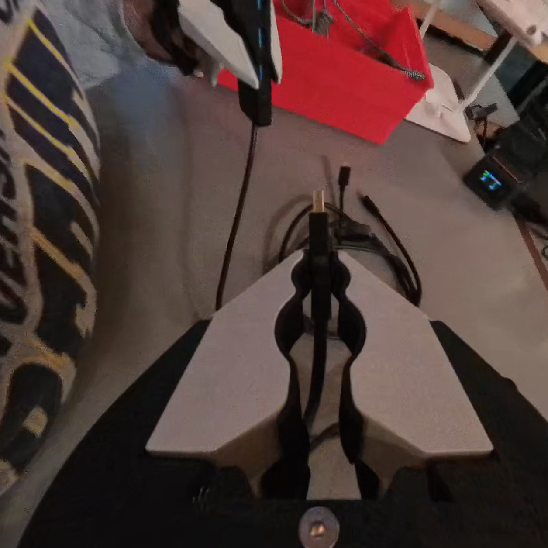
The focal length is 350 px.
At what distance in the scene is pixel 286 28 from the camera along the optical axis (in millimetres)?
371

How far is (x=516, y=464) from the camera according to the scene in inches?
2.16

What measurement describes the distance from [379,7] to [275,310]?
0.600 meters

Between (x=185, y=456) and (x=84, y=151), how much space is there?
0.724 ft

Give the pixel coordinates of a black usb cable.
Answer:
(318, 229)

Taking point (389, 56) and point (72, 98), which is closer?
point (72, 98)

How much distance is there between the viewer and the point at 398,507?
0.049 m

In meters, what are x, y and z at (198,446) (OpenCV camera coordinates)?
(-0.013, 0.032, 0.067)

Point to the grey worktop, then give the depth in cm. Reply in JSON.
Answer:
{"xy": [470, 274], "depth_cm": 40.7}

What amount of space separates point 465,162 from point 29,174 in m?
0.571

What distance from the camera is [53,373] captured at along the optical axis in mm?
188

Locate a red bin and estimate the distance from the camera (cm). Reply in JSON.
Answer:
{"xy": [338, 84], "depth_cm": 41.5}

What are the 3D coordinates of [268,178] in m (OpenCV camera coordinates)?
(0.000, -0.102, 0.391)

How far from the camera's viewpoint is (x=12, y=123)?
0.590ft

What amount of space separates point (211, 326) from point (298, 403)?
0.109 ft

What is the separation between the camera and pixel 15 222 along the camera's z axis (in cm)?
16.7

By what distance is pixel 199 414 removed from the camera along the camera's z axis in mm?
73

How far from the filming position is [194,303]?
294 mm
